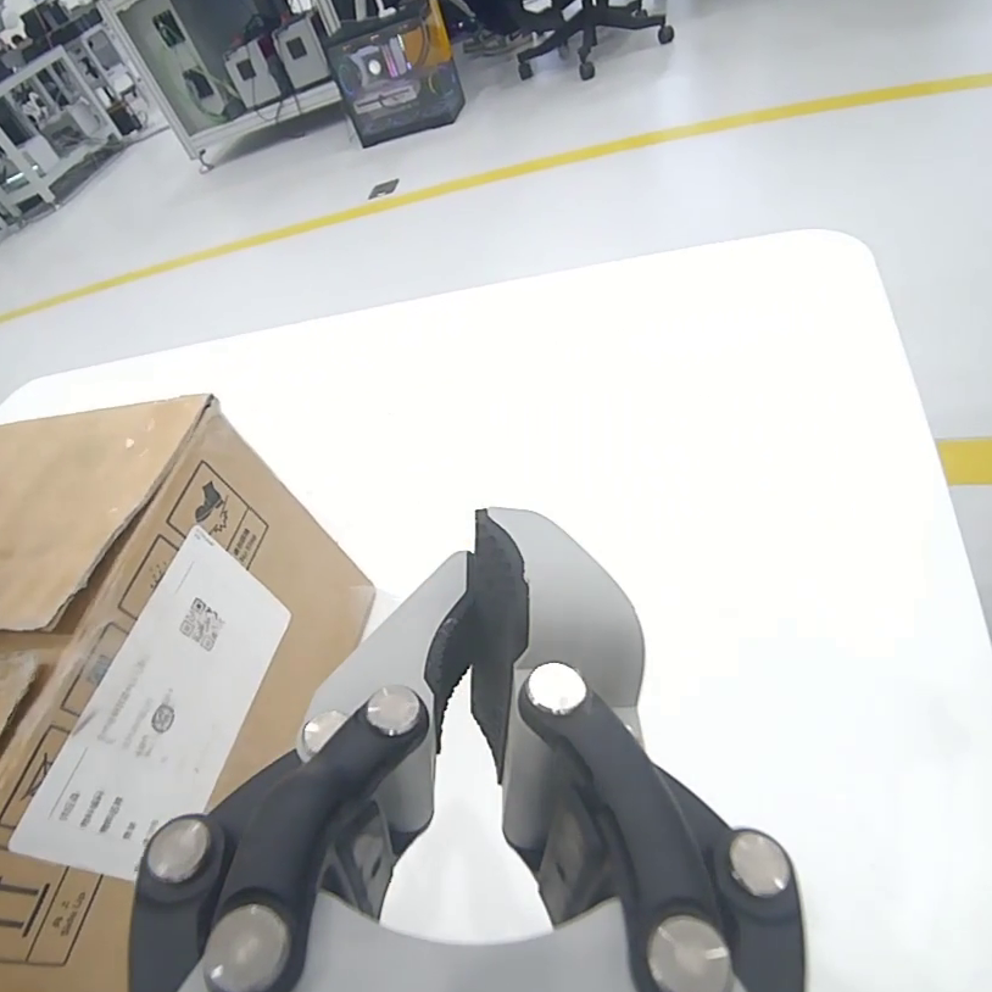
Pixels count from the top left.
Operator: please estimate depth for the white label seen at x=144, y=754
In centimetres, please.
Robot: 21.6 cm
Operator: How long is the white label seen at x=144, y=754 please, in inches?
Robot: 5.0 in
